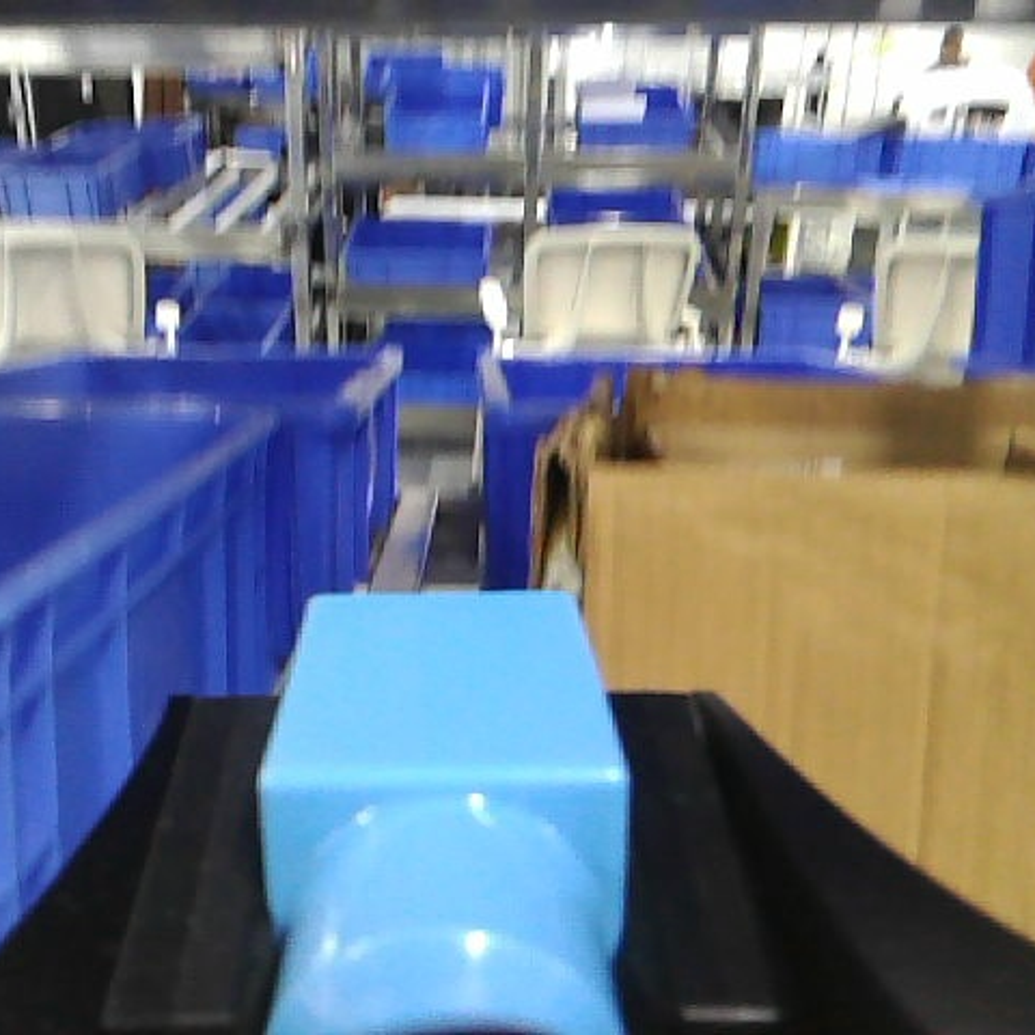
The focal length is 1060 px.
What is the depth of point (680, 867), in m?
0.085
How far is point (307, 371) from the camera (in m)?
1.050
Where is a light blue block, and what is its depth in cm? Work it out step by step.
Position in the image: (445, 777)
Endpoints: (261, 813), (626, 813)
Size in pixels = 626 − 261 = 365 px
Actual size ≈ 2.9 cm
Depth = focal length × actual size ÷ size in pixels = 1060 × 2.9 ÷ 365 = 8.4 cm
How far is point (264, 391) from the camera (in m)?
1.051
